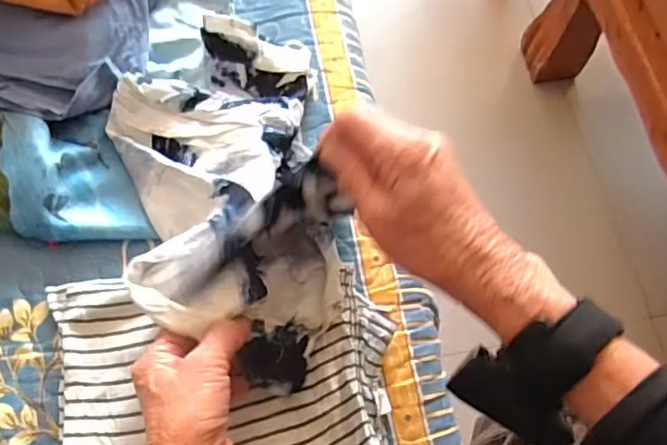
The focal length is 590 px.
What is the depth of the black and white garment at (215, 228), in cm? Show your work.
Opposite edges: (213, 13), (259, 389)
Actual size ≈ 29.0 cm
Apparent size = √((259 - 213)² + (389 - 13)²) = 379 px
Depth = focal length · actual size / apparent size = 590 · 29.0 / 379 = 45.1 cm
